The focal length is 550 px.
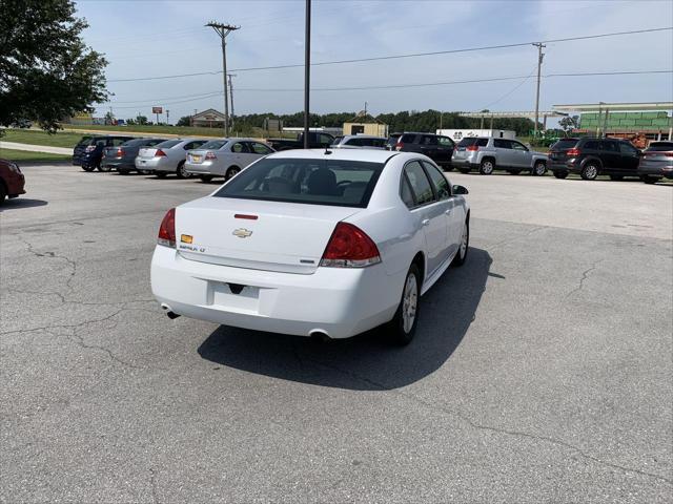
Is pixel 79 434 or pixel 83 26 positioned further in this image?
pixel 83 26

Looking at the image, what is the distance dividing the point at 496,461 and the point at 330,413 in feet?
3.29

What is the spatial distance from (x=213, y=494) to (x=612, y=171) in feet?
82.6

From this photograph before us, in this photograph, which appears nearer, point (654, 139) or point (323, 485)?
point (323, 485)

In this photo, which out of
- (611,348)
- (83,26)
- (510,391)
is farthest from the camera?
(83,26)

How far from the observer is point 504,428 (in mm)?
3242

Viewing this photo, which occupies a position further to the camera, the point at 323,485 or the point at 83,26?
the point at 83,26

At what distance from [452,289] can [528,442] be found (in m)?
3.14

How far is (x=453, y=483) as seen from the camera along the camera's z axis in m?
2.71

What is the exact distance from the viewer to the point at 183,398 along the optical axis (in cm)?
348

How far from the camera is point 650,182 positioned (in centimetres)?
2353

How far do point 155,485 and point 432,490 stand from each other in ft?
4.38

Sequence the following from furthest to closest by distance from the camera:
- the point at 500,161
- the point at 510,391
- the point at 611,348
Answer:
the point at 500,161, the point at 611,348, the point at 510,391

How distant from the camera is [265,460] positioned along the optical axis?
2.86m

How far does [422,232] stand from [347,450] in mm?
2185

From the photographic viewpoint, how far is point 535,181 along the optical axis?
23.0 meters

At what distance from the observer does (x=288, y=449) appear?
2959 millimetres

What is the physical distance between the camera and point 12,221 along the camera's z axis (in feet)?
32.8

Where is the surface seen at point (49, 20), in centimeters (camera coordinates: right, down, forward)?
(-1618, -1309, 3103)

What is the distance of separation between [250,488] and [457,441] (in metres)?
1.19

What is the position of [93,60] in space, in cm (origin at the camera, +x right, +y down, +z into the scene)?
(-1466, -1156, 3309)

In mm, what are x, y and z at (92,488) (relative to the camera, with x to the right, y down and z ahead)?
(-1155, 1120, 2596)

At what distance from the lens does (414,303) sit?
15.0 feet
